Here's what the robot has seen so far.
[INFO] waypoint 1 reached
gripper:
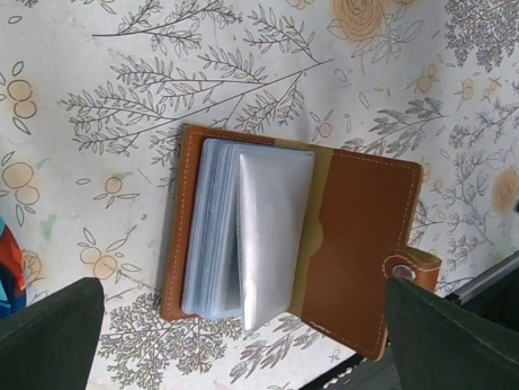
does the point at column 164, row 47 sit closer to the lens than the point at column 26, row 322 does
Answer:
No.
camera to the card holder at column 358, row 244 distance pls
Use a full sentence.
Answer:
Looking through the camera, the card holder at column 358, row 244 is about 10 inches away.
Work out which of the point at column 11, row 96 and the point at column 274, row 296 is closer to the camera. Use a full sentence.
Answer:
For the point at column 11, row 96 versus the point at column 274, row 296, closer to the camera is the point at column 11, row 96.
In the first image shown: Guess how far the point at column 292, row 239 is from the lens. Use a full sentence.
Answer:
The point at column 292, row 239 lies at roughly 11 inches from the camera.
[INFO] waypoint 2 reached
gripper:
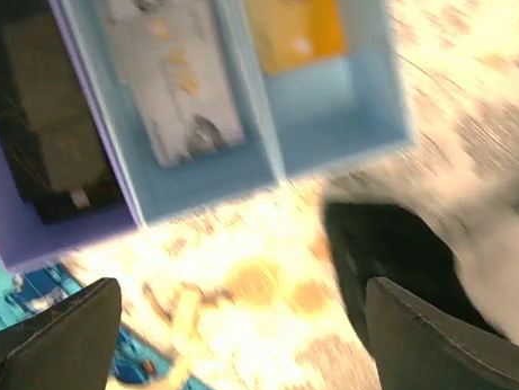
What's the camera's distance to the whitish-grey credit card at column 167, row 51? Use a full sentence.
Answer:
From the viewpoint of this photo, the whitish-grey credit card at column 167, row 51 is 11 inches away.
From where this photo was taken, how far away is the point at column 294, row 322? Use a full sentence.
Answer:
The point at column 294, row 322 appears at a camera distance of 13 inches.
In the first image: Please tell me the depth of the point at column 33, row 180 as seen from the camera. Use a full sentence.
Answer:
The camera sees the point at column 33, row 180 at a depth of 9 inches.
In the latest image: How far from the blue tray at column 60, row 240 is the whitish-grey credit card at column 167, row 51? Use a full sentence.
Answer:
The 3D distance between the whitish-grey credit card at column 167, row 51 and the blue tray at column 60, row 240 comes to 5 inches.
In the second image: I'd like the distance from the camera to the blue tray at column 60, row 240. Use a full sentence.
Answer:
Along the camera's viewing axis, the blue tray at column 60, row 240 is 10 inches out.
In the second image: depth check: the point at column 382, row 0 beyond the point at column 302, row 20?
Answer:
No.
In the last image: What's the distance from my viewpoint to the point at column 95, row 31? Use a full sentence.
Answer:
From the lens, the point at column 95, row 31 is about 11 inches away.
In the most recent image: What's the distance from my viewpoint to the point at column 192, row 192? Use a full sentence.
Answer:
Measured from the camera, the point at column 192, row 192 is 10 inches away.
